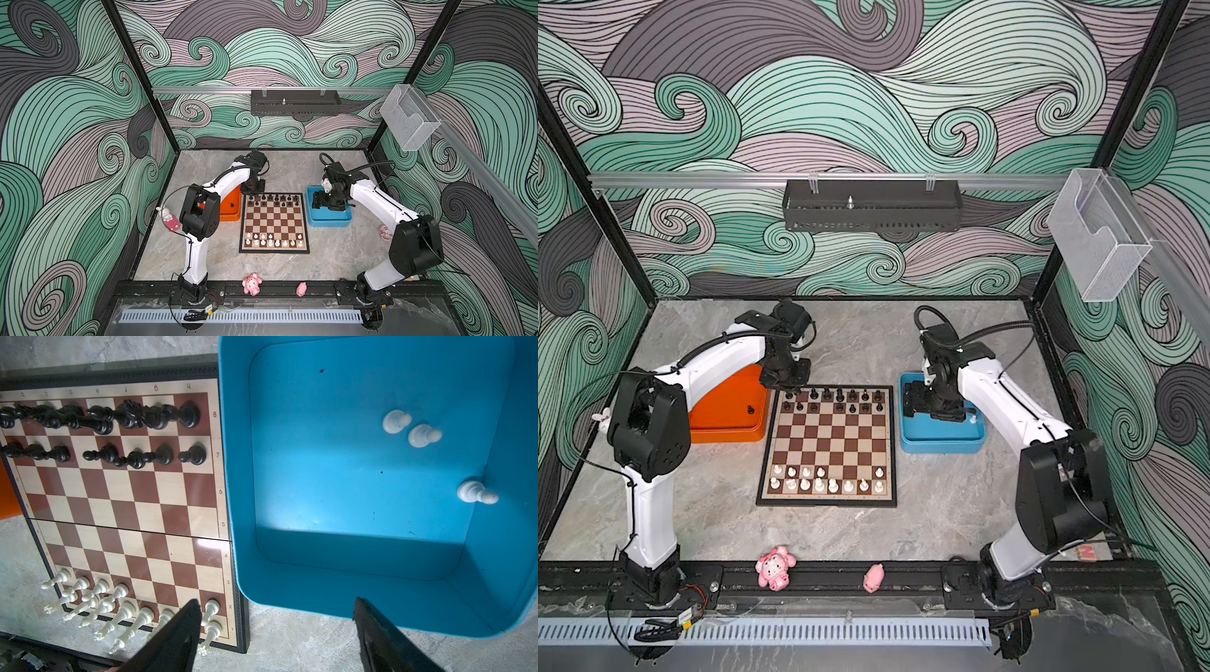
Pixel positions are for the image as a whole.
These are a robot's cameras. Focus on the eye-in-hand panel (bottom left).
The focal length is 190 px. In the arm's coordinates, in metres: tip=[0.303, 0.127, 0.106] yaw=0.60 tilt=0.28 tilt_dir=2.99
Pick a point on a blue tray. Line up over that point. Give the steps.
Blue tray: at (235, 452)
Spot straight below the gripper: (295, 528)
Error right in the picture: about -0.039 m
Error up in the picture: about 0.069 m
Picture right, in the arm's axes = (cos(yaw), sin(yaw)) = (cos(0.60), sin(0.60)) = (0.825, 0.565)
Picture up, in the arm's axes = (-sin(yaw), cos(yaw)) = (-0.565, 0.825)
Move = error right * picture right + error up * picture up = -0.039 * (0.825, 0.565) + 0.069 * (-0.565, 0.825) = (-0.071, 0.035) m
New position = tip + move = (0.303, 0.127) + (-0.071, 0.035) = (0.232, 0.162) m
Length of the move = sqrt((-0.071)^2 + 0.035^2) = 0.079 m
Lined up before moving (within 0.02 m)? 0.079 >= 0.02, so no
